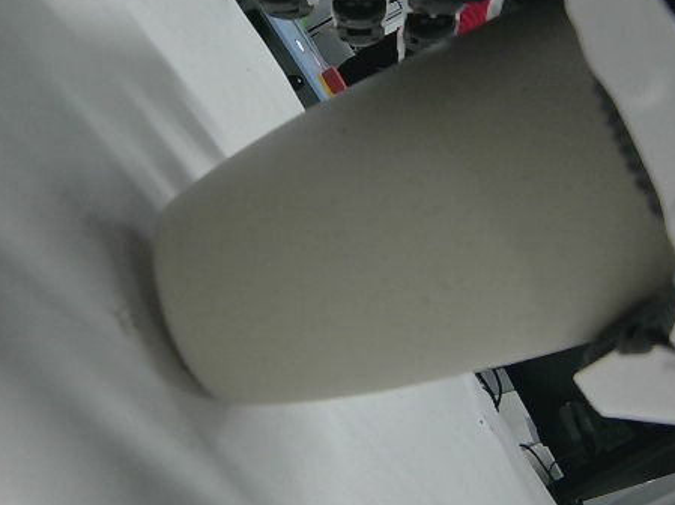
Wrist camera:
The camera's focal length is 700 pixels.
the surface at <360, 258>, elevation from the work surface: 5.4 cm
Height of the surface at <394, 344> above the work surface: 5.1 cm
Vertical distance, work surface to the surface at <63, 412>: 0.0 cm
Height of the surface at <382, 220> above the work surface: 6.0 cm
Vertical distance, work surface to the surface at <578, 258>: 8.6 cm
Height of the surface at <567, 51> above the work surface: 9.9 cm
